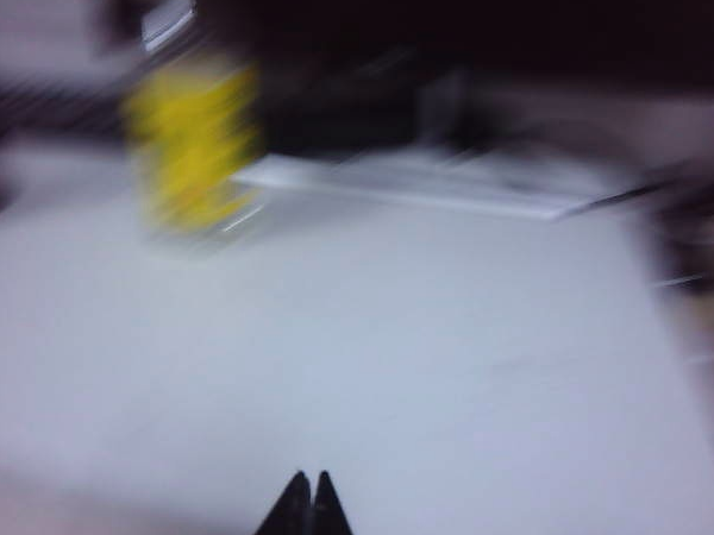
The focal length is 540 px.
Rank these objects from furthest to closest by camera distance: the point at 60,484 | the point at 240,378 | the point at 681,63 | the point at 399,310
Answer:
1. the point at 681,63
2. the point at 399,310
3. the point at 240,378
4. the point at 60,484

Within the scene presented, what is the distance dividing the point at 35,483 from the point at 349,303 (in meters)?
0.17

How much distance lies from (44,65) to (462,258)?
1.836ft

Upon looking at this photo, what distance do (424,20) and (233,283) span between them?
0.26m

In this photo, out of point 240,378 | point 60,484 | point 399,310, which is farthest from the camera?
point 399,310

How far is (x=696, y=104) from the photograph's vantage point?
505 millimetres

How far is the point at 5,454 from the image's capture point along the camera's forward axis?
0.733ft

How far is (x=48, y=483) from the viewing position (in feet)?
0.70

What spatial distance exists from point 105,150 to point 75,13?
0.20 meters

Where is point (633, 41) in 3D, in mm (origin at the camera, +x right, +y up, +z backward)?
(198, 162, -386)

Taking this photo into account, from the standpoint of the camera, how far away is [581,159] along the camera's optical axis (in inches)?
20.69

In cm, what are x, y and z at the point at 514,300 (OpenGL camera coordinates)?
(9.4, -2.0, -32.2)

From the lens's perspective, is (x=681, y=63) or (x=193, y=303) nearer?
(x=193, y=303)

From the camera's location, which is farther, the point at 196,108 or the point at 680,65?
the point at 680,65

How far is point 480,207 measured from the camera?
0.43m

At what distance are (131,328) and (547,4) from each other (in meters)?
0.36

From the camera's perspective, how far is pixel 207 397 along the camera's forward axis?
252mm

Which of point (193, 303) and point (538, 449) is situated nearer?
point (538, 449)

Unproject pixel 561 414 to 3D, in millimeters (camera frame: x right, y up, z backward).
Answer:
(93, -67, -245)

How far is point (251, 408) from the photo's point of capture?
246 mm

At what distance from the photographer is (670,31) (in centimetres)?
37.7

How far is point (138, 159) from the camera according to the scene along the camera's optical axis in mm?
512
